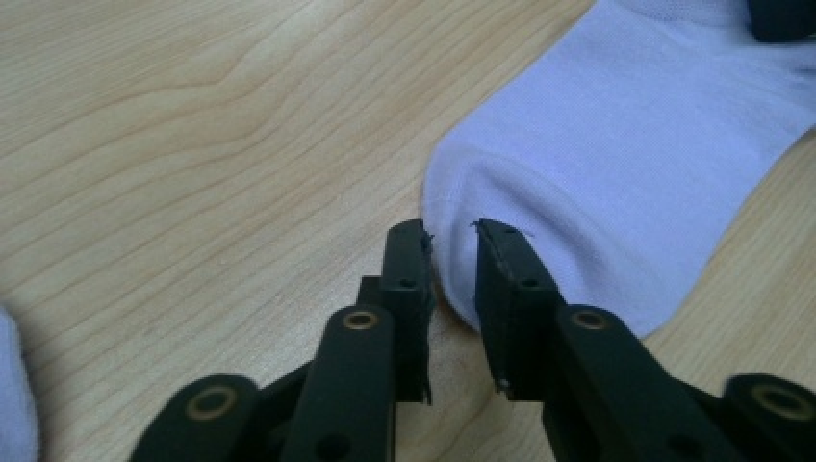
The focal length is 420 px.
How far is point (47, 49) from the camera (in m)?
0.137
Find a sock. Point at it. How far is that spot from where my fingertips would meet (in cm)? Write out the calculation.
Where the fingertips would meet: at (443, 259), depth ≈ 11.4 cm
Sock: at (616, 153), depth ≈ 13.4 cm
Forward = object depth − fingertip depth = 13.4 − 11.4 = 2.0 cm
Right of the fingertips ≈ 5.8 cm
Down from the fingertips ≈ -3.3 cm
Total distance = √(forward² + right² + down²) = √(2.0² + 5.8² + (-3.3)²) = 7.0 cm
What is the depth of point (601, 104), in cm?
14.2
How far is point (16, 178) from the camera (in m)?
0.118
